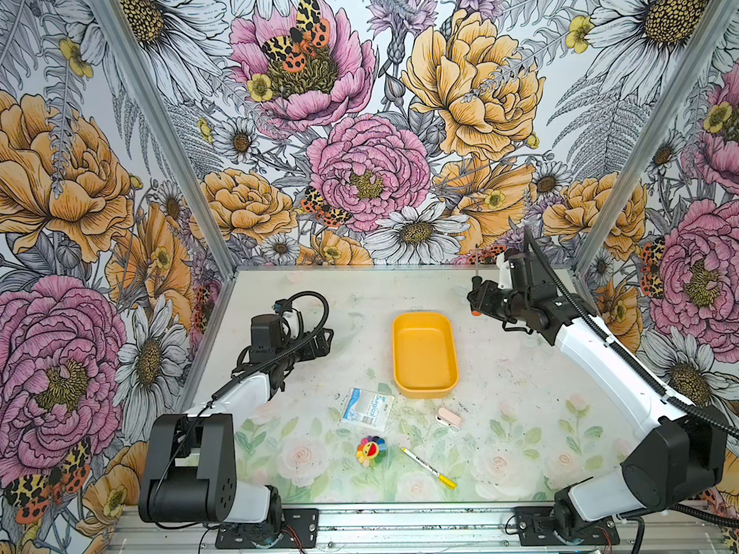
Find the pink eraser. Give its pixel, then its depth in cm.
(451, 419), 87.8 cm
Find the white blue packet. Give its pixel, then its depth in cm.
(367, 409), 91.4 cm
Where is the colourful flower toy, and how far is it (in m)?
(371, 451), 0.842 m
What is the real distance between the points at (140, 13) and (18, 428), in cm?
79.8
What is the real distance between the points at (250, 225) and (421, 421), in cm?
78.1
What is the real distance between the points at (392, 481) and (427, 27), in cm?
97.6
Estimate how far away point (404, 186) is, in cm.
104.8
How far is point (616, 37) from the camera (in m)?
0.783
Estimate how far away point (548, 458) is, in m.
0.848
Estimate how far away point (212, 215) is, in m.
1.111
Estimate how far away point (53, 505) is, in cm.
62.1
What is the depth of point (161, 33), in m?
0.768
